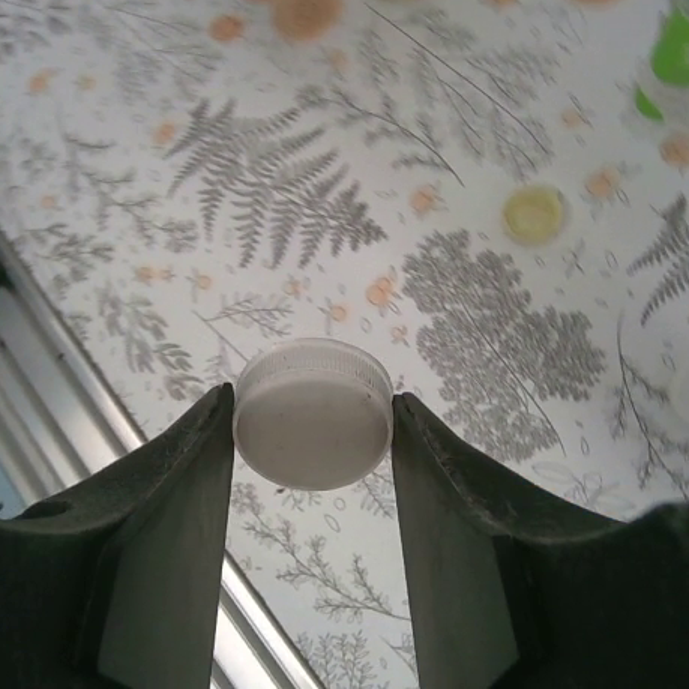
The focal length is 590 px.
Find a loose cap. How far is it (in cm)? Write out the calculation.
Pixel: (536, 213)
Opposite edges: (503, 215), (565, 215)
Span in pixels = 565 - 503 = 62 px
True span ≈ 3.2 cm
Depth = focal length × true span / span in pixels = 590 × 3.2 / 62 = 30.5 cm
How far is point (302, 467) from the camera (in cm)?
14.7
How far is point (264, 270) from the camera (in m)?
0.359
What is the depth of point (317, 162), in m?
0.361
